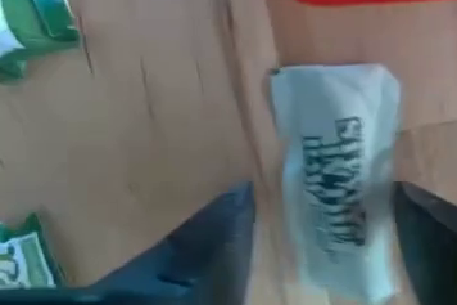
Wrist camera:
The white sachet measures 3 centimeters across.
